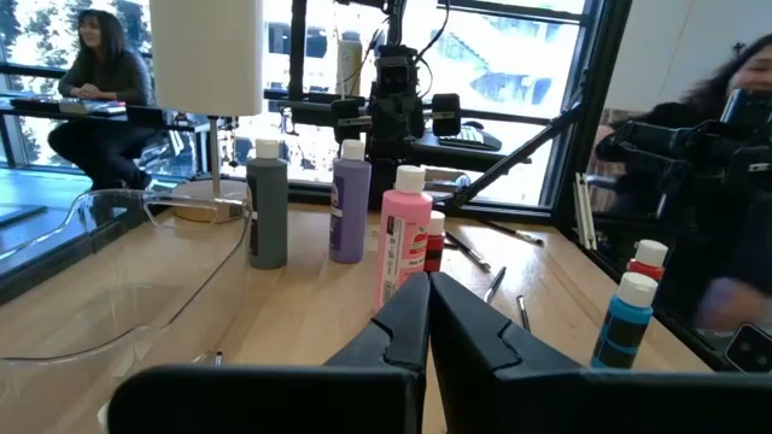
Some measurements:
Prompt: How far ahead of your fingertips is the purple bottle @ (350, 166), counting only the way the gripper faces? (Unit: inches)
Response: Roughly 15.1 inches ahead of the tips.

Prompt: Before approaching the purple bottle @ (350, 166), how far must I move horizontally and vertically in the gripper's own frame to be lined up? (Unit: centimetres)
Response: It's 6.0 centimetres left and 4.7 centimetres down in the gripper's frame.

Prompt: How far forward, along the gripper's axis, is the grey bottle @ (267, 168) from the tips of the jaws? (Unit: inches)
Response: Looks like 13.9 inches.

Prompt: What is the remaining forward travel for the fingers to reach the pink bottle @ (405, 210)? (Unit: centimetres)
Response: Around 25.7 centimetres to go.

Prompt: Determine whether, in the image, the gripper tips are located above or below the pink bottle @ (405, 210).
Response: The gripper tips appear below the pink bottle @ (405, 210) in the image.

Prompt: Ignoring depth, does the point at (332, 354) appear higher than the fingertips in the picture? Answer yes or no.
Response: No.

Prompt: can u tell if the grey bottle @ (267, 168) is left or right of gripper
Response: Pretty sure it's left.

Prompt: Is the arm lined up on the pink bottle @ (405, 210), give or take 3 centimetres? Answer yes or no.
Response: no

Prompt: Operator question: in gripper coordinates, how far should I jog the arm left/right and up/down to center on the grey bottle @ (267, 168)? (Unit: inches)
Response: To center the grey bottle @ (267, 168) on the tool axis, the gripper moves 6.1 inches left and 1.7 inches down.

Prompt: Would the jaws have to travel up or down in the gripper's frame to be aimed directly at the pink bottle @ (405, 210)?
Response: For pointing at the pink bottle @ (405, 210), the required vertical shift in the gripper's own frame is down.

